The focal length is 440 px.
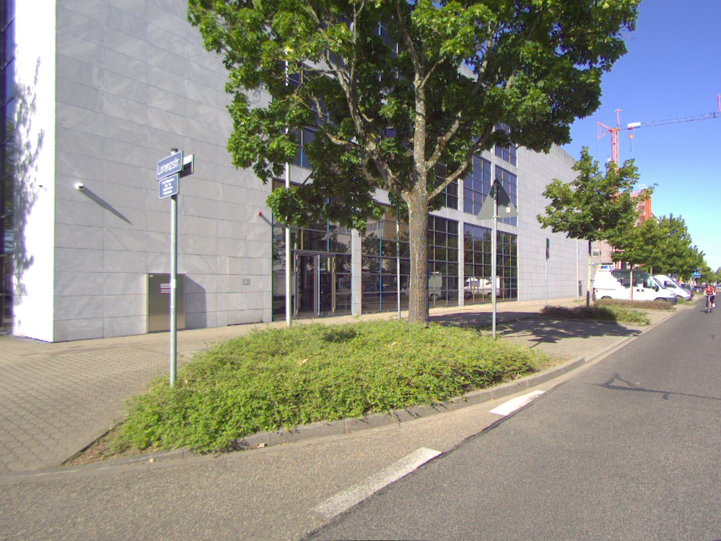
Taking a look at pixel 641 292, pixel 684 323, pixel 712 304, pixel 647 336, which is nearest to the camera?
pixel 647 336

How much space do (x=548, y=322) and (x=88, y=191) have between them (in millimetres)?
15632

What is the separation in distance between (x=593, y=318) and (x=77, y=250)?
1797 cm

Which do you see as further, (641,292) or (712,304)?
(641,292)

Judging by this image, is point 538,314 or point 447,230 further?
point 447,230

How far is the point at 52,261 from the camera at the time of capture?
11525 millimetres

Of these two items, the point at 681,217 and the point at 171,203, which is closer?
the point at 171,203

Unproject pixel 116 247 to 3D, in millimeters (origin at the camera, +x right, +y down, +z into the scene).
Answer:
(-6783, -610, 12671)

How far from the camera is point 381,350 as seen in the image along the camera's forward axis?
21.4ft

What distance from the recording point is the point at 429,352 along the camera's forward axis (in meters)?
6.33

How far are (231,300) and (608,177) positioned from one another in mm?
15202

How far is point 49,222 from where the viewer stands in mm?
11535

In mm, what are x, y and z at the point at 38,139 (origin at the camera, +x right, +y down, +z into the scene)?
(-8492, -3331, 12122)

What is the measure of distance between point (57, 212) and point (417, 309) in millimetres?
9576

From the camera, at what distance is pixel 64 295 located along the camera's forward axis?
11697mm

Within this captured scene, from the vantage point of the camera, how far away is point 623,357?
9148 mm

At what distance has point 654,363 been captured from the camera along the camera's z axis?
27.1 ft

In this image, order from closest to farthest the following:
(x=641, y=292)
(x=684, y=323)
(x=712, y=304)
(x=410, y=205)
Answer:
(x=410, y=205) < (x=684, y=323) < (x=712, y=304) < (x=641, y=292)

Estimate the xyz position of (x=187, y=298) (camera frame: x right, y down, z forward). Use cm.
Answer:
(-545, 84, 1427)

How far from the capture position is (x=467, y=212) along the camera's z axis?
2947 cm

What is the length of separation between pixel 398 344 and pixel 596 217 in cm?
1519

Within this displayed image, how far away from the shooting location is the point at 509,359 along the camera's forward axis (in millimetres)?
7252

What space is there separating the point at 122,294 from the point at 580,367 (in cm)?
1182
